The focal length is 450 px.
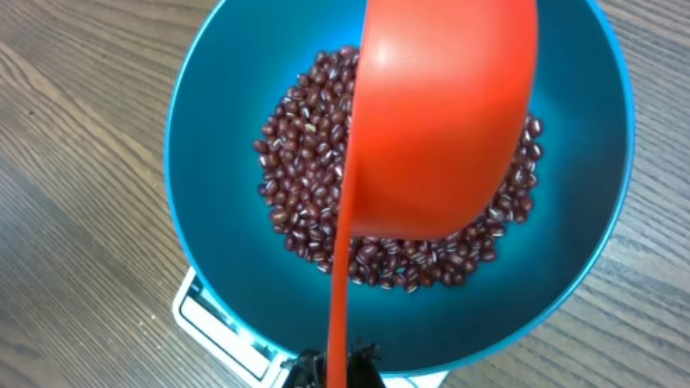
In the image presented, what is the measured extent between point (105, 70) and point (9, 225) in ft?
0.451

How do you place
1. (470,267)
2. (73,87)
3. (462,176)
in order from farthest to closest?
(73,87) > (470,267) > (462,176)

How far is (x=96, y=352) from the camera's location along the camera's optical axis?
30.2 cm

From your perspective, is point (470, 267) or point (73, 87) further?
point (73, 87)

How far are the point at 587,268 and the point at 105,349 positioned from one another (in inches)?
11.75

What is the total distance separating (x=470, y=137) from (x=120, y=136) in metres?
0.290

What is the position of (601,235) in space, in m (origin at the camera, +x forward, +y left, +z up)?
(0.135, -0.077, -0.012)

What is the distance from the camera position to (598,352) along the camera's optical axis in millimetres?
221

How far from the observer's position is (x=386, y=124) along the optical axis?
0.091 meters

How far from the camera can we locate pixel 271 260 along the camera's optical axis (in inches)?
8.16

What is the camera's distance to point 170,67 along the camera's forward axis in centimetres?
31.1

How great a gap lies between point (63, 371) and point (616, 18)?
0.406m

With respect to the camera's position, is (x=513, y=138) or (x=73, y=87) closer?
(x=513, y=138)

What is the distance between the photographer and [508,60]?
3.60 inches

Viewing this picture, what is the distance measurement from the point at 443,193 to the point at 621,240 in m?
0.174

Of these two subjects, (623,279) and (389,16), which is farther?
(623,279)

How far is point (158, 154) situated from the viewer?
30.6cm

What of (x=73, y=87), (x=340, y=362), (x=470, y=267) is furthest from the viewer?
(x=73, y=87)

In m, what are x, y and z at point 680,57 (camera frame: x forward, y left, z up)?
(0.227, -0.168, 0.068)

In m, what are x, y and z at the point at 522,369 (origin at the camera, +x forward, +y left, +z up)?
(0.230, -0.091, -0.090)

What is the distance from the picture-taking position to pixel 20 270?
0.327 meters

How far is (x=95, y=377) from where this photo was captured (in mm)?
300

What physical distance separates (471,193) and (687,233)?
0.601 feet
